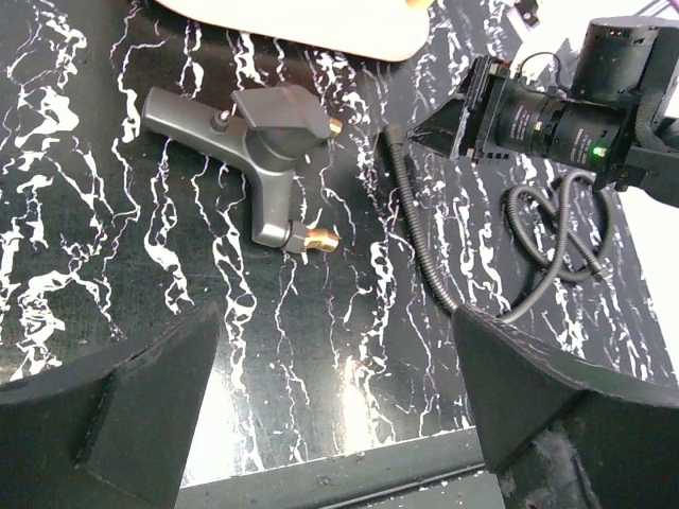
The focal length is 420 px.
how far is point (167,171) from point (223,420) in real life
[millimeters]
214 millimeters
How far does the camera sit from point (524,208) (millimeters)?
600 millimeters
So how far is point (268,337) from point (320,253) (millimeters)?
98 millimeters
